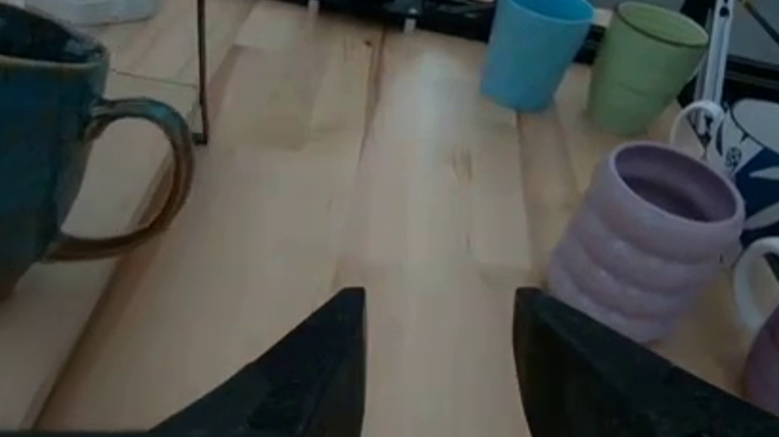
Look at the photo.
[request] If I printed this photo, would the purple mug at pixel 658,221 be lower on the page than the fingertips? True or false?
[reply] False
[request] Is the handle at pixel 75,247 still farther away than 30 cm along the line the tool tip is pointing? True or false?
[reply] False
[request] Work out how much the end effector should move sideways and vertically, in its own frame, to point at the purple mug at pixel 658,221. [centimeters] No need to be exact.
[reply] Right by 13 cm, down by 6 cm
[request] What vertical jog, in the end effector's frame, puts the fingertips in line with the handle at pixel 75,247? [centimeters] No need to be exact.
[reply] Down by 5 cm
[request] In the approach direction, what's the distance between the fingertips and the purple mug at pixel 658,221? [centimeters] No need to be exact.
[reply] 21 cm
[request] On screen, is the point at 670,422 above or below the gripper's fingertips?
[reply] Below
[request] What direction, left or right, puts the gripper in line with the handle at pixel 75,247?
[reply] Left
